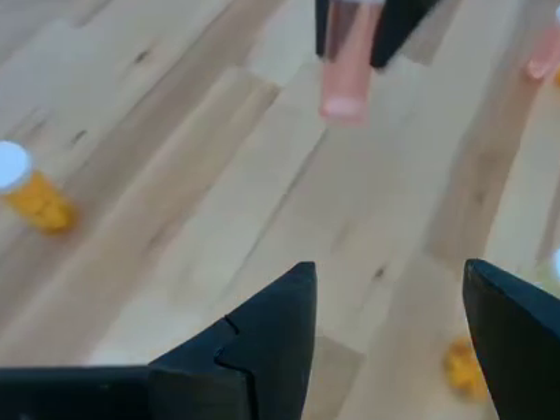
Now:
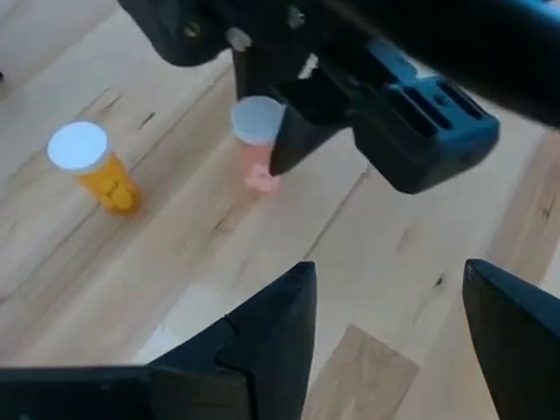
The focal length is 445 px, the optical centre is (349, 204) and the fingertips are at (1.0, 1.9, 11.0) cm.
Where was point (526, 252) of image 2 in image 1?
[463, 235]
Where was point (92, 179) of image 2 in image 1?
[18, 199]
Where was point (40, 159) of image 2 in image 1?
out of view
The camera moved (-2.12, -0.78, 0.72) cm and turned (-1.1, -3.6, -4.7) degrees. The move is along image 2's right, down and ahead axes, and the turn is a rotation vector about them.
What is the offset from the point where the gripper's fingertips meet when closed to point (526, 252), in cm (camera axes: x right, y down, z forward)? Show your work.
Same point in image 1: (463, 235)
Lens distortion: small
Corrected for the turn = (463, 235) rotated by (1.1, 3.6, 4.7) degrees = (490, 237)
Parallax in x = 490 - 526 = -36 px
Pixels from centre = 490 - 349 = 141 px
Depth = (focal length * move right - pixels from centre * move ahead) / parallax = (445 * (-2.12) - 141 * 0.72) / (-36) = (-943.4 - 101.52) / (-36) = -1044.92 / (-36) = 29.0 cm
Right of the camera = (x - centre x) * depth / focal length = (526 - 349) * 29.0 / 445 = 11.5 cm
Down from the camera = (y - centre y) * depth / focal length = (252 - 204) * 29.0 / 445 = 3.1 cm
From the fingertips = (right, down, depth) - fingertips = (11.5, 3.1, 29.0) - (1.0, 1.9, 11.0) = (10.5, 1.2, 18.0) cm
Would closing now pinch that exact spot? no
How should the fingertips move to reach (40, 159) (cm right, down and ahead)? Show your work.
Same point in image 1: out of view, so can't triangulate
Depth by eye: about 27.0 cm
Right of the camera: about -19.0 cm
Down from the camera: about -2.8 cm
From the fingertips = (right, down, depth) - fingertips = (-19.0, -2.8, 27.0) - (1.0, 1.9, 11.0) = (-20.0, -4.7, 16.0) cm
Would closing now pinch that exact spot? no
